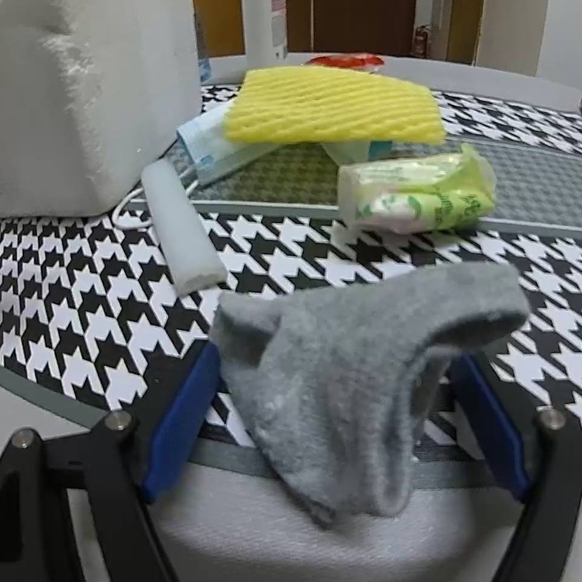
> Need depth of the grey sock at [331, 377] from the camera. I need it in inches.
It's roughly 3.0 inches from the lens.
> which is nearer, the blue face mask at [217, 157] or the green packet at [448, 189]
The green packet is closest.
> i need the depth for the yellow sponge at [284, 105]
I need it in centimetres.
It's roughly 18.0 centimetres from the lens.
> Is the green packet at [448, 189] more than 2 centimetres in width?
yes
